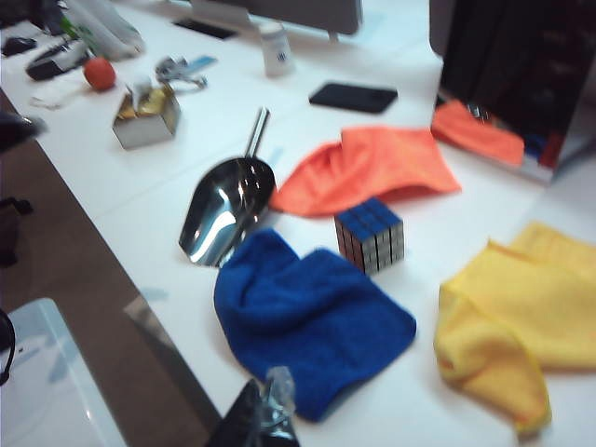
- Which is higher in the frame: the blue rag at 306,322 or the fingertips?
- the blue rag at 306,322
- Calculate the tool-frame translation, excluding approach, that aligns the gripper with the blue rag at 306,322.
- right: 0.7 cm / down: 23.6 cm
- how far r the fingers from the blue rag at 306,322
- 34.9 cm
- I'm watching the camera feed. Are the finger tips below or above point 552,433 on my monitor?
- above
